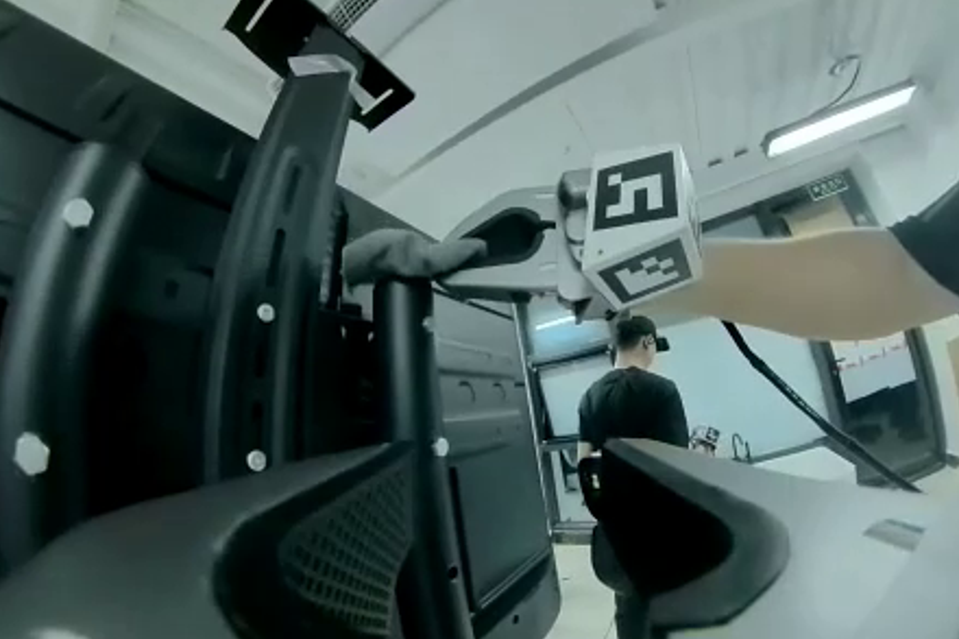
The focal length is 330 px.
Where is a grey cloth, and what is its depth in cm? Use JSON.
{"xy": [382, 256], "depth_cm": 24.7}
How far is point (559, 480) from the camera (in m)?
3.038
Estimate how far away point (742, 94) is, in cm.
172.5
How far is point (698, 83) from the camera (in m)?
1.647
